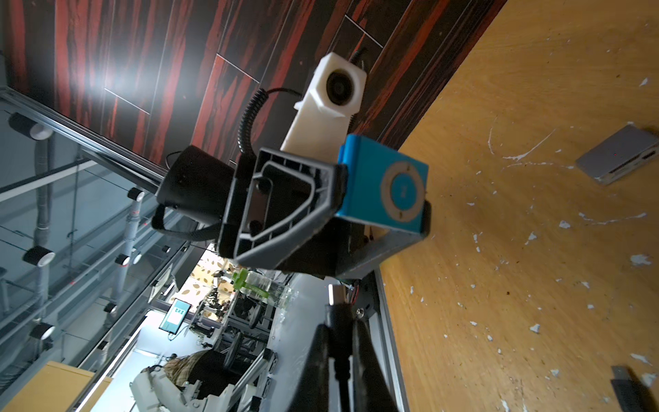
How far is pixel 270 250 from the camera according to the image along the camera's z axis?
0.102 m

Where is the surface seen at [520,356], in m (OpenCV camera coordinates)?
(0.151, 0.115, 0.185)

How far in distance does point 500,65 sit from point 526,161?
0.215m

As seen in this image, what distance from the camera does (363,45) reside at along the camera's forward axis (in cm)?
56.1

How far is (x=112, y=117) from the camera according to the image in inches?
24.84

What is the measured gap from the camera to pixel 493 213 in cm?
26.7

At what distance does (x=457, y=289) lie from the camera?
0.264 metres

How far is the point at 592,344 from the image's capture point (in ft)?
0.507

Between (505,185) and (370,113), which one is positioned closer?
(505,185)

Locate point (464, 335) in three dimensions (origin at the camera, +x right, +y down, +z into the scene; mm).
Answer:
(132, 124, 232)

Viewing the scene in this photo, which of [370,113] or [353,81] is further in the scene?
[370,113]

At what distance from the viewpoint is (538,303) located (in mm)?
191

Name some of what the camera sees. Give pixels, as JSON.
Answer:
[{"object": "small plug", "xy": [335, 301]}]

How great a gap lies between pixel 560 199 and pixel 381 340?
26.2cm

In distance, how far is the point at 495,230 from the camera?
255 millimetres

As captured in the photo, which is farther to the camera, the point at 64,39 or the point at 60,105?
the point at 60,105

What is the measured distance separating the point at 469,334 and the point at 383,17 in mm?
611

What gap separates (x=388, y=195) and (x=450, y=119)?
0.433m
